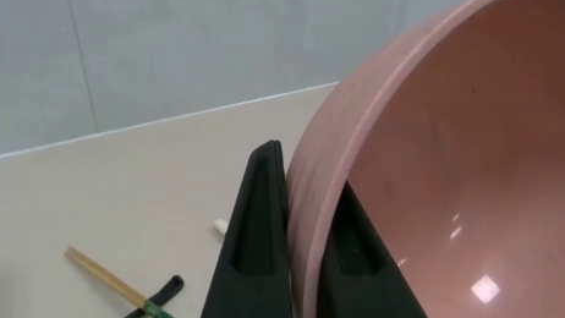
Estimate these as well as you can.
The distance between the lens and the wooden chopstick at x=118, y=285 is 16.6 inches.
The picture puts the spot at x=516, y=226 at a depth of 6.2 inches.
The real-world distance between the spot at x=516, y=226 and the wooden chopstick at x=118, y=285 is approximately 15.5 inches.
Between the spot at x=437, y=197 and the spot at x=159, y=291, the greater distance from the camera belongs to the spot at x=159, y=291.
